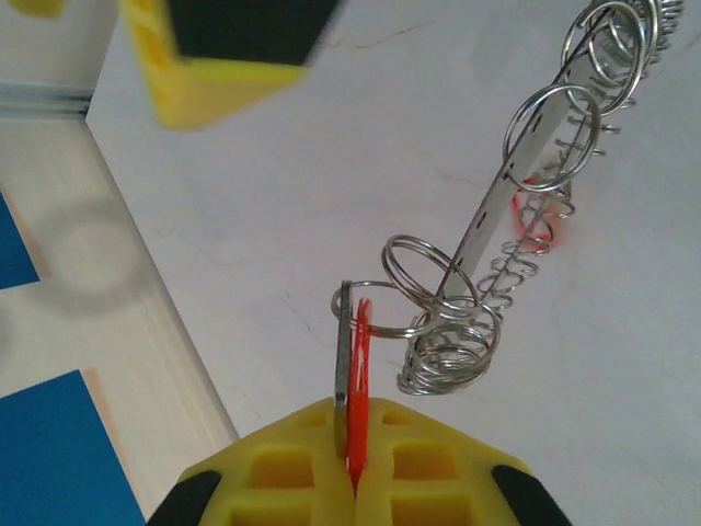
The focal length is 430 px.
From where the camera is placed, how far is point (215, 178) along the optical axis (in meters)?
0.469

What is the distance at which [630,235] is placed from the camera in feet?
0.788

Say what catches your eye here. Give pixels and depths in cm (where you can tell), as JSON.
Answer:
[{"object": "table", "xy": [219, 274], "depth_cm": 50.6}, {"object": "keyring", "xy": [449, 349]}, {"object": "red key", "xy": [359, 362]}]

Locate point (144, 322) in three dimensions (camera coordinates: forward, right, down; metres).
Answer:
(0.591, -0.286, 0.083)

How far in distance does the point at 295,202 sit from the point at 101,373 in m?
0.349

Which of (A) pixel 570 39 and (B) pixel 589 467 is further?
(B) pixel 589 467

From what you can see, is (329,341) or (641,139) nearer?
(641,139)

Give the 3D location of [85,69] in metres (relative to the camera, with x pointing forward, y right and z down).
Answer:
(0.634, -0.395, -0.287)

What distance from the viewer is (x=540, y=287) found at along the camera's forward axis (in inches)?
10.95

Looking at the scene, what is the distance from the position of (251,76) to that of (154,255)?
1.837ft

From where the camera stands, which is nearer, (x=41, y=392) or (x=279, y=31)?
(x=279, y=31)

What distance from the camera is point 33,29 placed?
21.53 inches

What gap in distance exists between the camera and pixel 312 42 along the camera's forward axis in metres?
0.102

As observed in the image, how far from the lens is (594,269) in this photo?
25.6 cm

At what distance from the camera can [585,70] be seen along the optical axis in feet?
0.739

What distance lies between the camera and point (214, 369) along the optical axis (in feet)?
1.858

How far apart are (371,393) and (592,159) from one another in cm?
26.2

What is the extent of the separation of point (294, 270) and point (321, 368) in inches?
4.03
